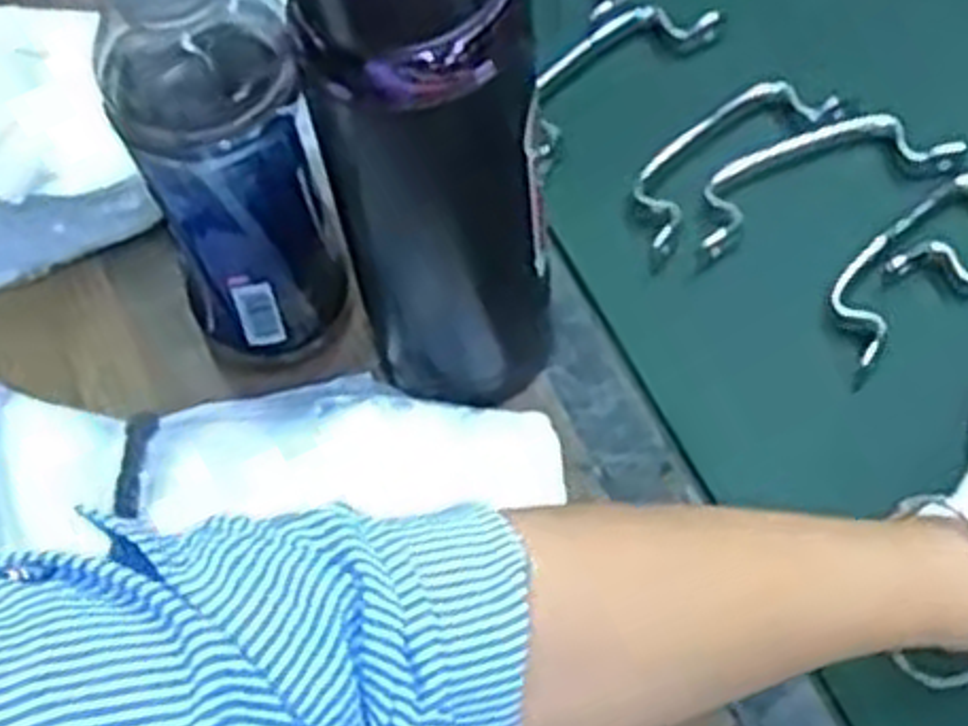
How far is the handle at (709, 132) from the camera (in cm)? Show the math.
Opposite edges: (650, 260), (839, 96)
Real size ≈ 11.4 cm
Size in pixels = √((839 - 650)² + (260 - 96)²) = 250 px
Focal length ≈ 1380 px
Depth = focal length × real size / size in pixels = 1380 × 11.4 / 250 = 62.9 cm
